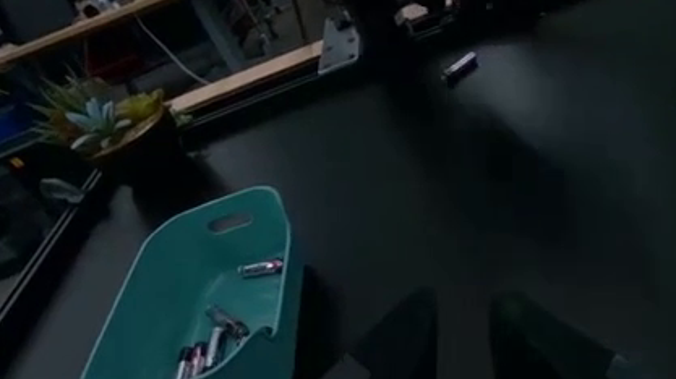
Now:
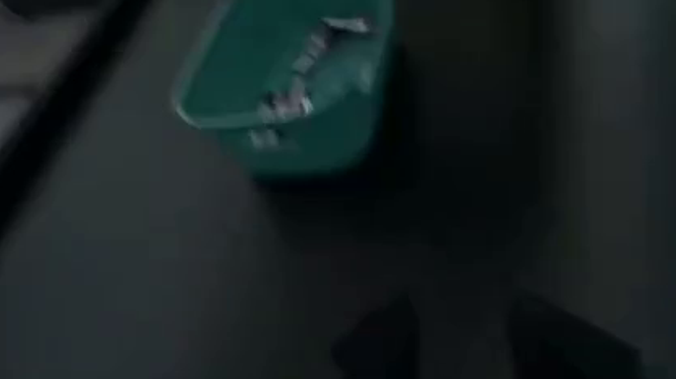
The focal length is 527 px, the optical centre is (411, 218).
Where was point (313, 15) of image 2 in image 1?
[222, 262]
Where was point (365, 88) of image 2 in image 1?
[273, 326]
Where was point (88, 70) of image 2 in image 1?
[1, 356]
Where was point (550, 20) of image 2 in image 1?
[440, 219]
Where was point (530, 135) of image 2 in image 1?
[443, 333]
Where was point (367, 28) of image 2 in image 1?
[275, 261]
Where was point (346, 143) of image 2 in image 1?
out of view
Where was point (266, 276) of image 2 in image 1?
out of view
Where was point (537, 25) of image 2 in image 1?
[430, 225]
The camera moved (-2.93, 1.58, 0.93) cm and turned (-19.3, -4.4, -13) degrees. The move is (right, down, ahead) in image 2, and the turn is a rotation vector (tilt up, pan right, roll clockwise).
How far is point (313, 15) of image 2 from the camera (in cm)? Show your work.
Same point in image 1: (222, 262)
Lens distortion: small
With the camera's turn undone = (222, 262) rotated by (19.3, 4.4, 13) degrees = (275, 43)
Disparity in x = 275 - 313 = -38 px
Pixels from centre = 275 - 411 = -136 px
Depth = (focal length · move right - pixels from centre · move ahead) / disparity = (527 · (-2.93) - (-136) · 0.93) / (-38) = (-1544.11 - (-126.48)) / (-38) = -1417.63 / (-38) = 37.3 cm
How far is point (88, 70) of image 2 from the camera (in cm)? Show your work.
Same point in image 1: (1, 356)
Lens distortion: too large to triangulate
Depth ≈ 44.9 cm
